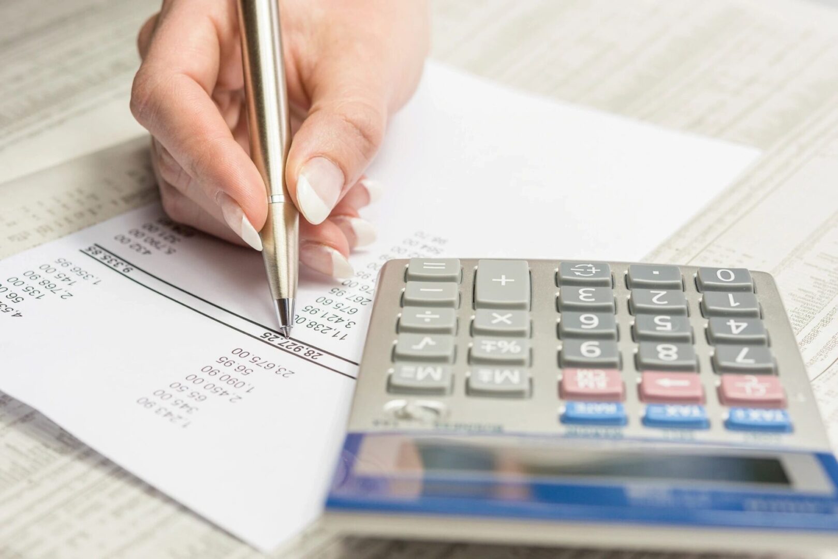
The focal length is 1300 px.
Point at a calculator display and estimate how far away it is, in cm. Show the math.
Position in the image: (601, 464)
Endpoints: (413, 451), (785, 474)
Apparent size = sqrt((785 - 413)^2 + (474 - 451)^2) = 373 px
Actual size: about 8.1 cm
Depth = focal length * actual size / apparent size = 1300 * 8.1 / 373 = 28.2 cm
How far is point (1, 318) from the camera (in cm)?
35.0
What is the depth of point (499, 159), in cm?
42.5
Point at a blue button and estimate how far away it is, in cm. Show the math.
Position in the image: (594, 413)
Endpoints: (562, 413), (625, 414)
Apparent size = sqrt((625 - 562)^2 + (414 - 413)^2) = 63 px
Actual size: about 1.4 cm
Depth = focal length * actual size / apparent size = 1300 * 1.4 / 63 = 28.9 cm
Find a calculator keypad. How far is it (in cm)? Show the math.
Position in the image: (591, 342)
Endpoints: (397, 322), (776, 362)
Apparent size = sqrt((776 - 397)^2 + (362 - 322)^2) = 381 px
Actual size: about 9.1 cm
Depth = focal length * actual size / apparent size = 1300 * 9.1 / 381 = 31.0 cm
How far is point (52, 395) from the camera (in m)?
0.324
